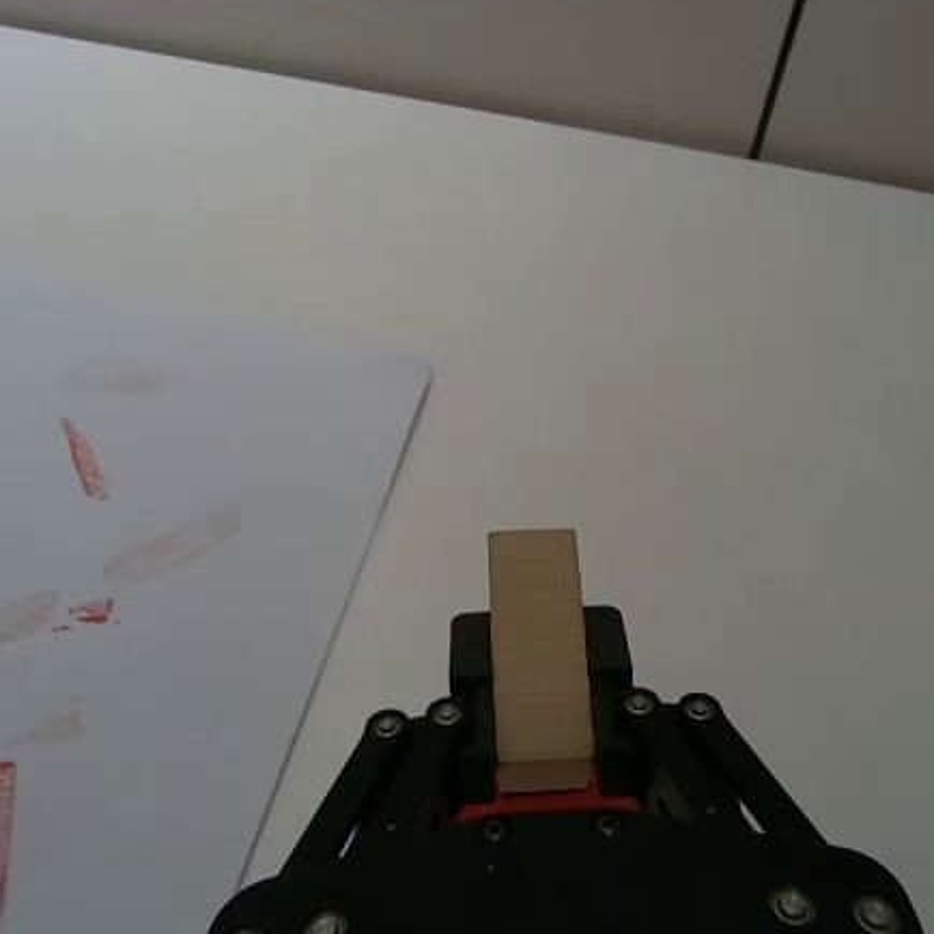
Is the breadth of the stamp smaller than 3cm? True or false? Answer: true
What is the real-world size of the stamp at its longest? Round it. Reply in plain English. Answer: I make the stamp about 5cm.
